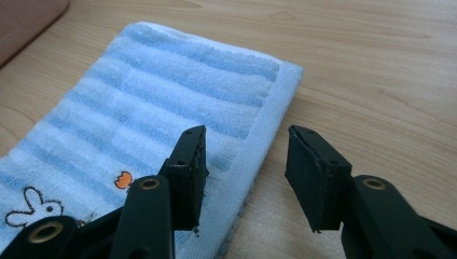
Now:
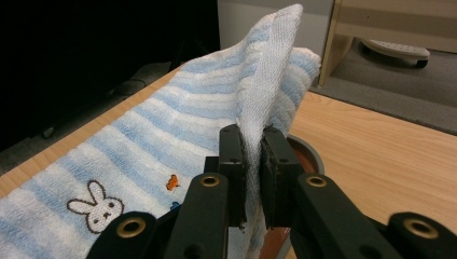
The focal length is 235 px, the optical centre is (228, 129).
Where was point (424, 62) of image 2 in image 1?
out of view
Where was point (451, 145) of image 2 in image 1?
out of view
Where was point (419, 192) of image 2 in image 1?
out of view
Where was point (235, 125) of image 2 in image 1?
moved
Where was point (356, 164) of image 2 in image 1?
out of view
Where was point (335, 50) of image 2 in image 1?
out of view
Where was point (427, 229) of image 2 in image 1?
on the gripper
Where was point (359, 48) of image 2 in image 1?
out of view
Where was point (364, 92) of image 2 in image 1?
out of view
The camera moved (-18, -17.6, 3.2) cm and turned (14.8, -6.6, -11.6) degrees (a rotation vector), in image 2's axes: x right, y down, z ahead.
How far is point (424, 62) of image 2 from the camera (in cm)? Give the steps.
Match in image 1: out of view, so can't triangulate
Depth ≈ 142.2 cm
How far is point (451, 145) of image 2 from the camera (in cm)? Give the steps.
Match in image 1: out of view, so can't triangulate
Depth ≈ 29.6 cm
